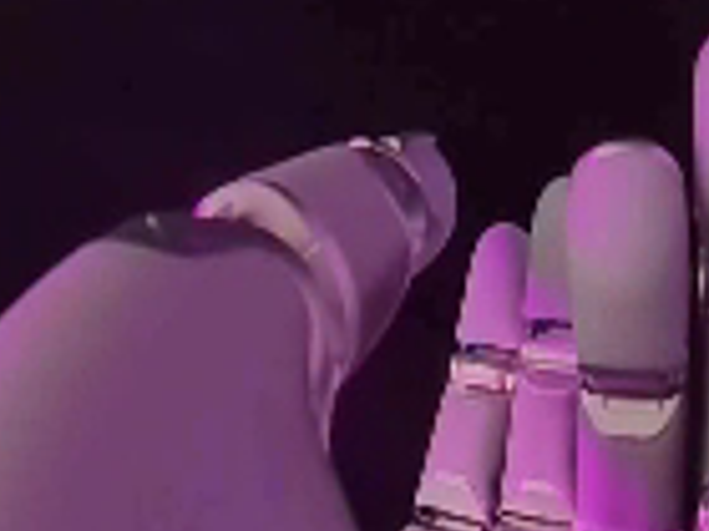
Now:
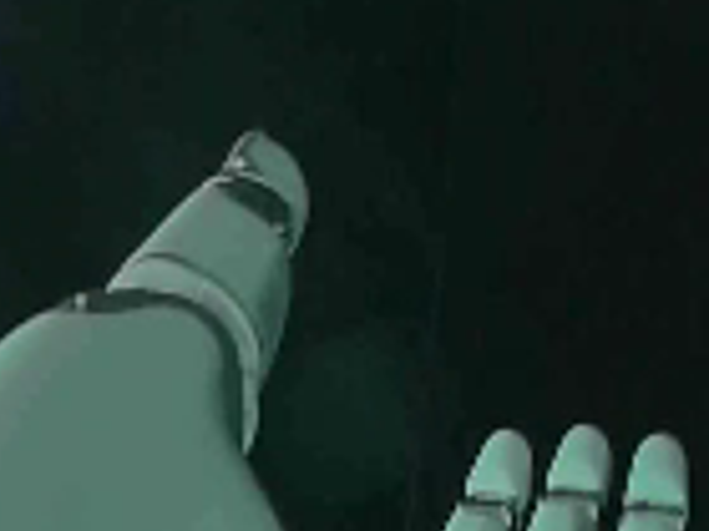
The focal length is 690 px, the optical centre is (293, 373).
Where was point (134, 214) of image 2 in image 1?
hidden
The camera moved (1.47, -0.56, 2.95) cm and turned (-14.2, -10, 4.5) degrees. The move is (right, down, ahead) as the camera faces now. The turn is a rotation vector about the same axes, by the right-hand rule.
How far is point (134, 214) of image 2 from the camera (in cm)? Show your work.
Match in image 1: hidden, so can't triangulate
Depth by eye ~ 77.3 cm
